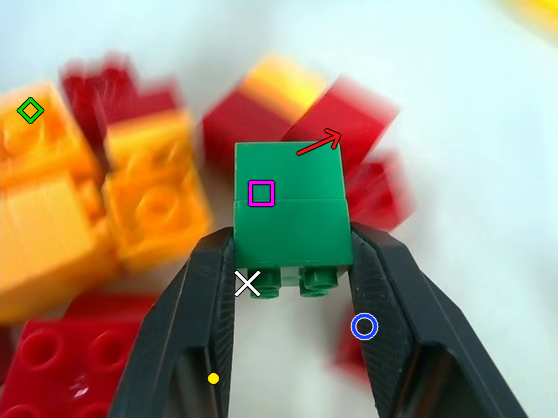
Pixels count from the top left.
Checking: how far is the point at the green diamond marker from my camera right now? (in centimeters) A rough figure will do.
About 12 centimeters.
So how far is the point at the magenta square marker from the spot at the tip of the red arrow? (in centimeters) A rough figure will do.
About 5 centimeters.
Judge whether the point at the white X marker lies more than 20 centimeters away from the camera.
No.
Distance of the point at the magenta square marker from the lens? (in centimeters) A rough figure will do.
About 10 centimeters.
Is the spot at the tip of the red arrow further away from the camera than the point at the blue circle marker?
Yes.
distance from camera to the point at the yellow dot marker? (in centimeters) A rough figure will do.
About 6 centimeters.
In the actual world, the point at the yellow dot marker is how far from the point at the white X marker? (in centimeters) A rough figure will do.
About 4 centimeters.
